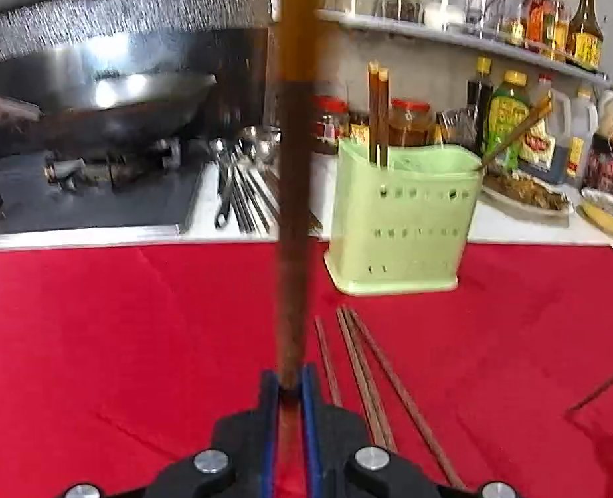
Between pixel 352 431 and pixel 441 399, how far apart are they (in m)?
0.231

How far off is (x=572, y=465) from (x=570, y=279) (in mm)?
307

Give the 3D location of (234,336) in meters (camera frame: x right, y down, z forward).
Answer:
(-0.061, 0.073, 0.335)

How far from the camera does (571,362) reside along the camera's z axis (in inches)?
12.95

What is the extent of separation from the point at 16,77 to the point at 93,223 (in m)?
0.538

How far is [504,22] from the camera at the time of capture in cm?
70.2

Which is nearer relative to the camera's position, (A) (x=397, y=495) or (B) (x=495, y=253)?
(A) (x=397, y=495)

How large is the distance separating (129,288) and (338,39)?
66.5 cm

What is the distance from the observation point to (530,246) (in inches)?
21.00

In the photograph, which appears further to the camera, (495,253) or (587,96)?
(587,96)

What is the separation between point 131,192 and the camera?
57.9 cm

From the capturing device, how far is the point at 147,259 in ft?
1.399

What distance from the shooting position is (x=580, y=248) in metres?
0.550

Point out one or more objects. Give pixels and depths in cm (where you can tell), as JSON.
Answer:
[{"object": "green perforated holder", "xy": [399, 222], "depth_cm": 37.4}, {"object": "gold-capped chopstick", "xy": [296, 135]}, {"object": "red tablecloth", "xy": [87, 368], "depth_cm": 28.3}]

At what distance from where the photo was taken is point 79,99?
66.4 centimetres

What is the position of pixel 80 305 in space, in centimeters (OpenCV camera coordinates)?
(-21.7, 5.1, 34.9)

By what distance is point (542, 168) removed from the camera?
85.6cm

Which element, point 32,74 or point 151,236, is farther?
point 32,74
